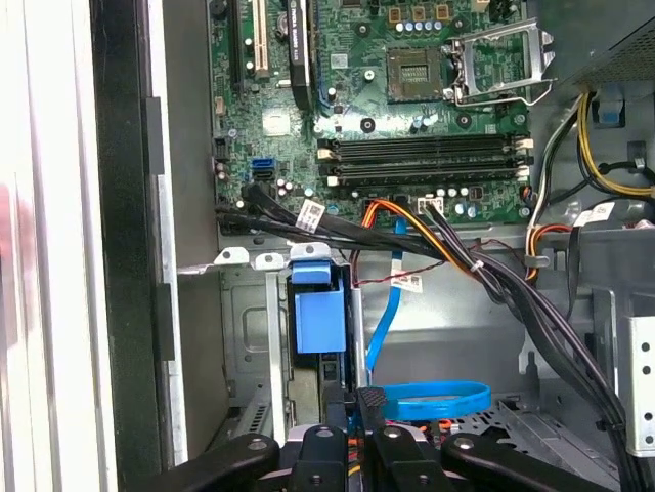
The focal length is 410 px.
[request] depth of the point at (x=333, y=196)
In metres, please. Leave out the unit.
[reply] 0.314
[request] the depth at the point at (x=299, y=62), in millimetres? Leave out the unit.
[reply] 246
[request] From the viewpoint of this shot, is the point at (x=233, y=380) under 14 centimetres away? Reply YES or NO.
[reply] NO
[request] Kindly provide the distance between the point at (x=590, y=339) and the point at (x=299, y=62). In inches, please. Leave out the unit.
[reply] 11.7
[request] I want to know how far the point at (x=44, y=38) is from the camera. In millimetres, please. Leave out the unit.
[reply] 334
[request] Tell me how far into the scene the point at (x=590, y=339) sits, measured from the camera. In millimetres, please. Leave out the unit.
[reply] 313
